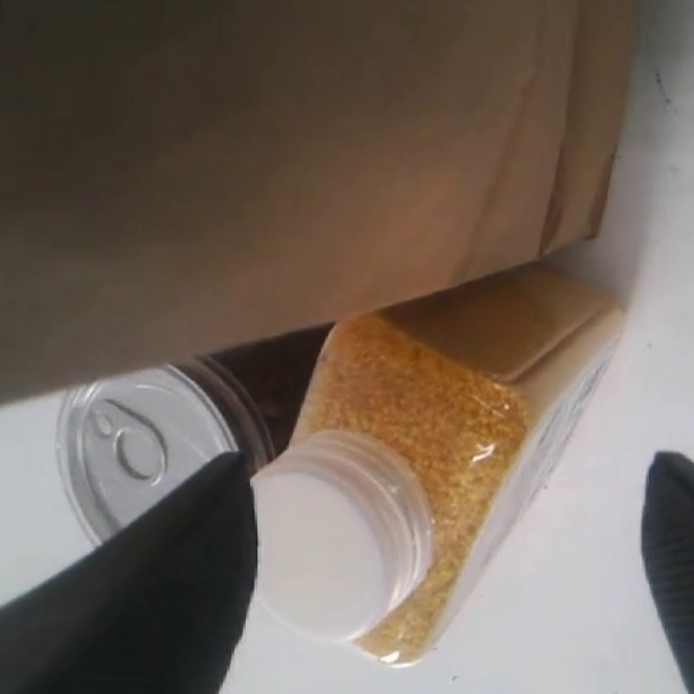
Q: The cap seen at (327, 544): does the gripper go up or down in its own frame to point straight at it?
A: down
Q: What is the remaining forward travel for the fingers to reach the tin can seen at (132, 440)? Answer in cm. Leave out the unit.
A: 9.1
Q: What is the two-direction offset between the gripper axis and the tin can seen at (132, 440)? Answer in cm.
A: left by 9.6, down by 4.1
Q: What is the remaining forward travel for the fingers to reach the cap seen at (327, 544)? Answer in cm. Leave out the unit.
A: 1.6
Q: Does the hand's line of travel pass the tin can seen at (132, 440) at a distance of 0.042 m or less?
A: no
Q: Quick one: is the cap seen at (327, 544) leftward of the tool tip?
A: yes
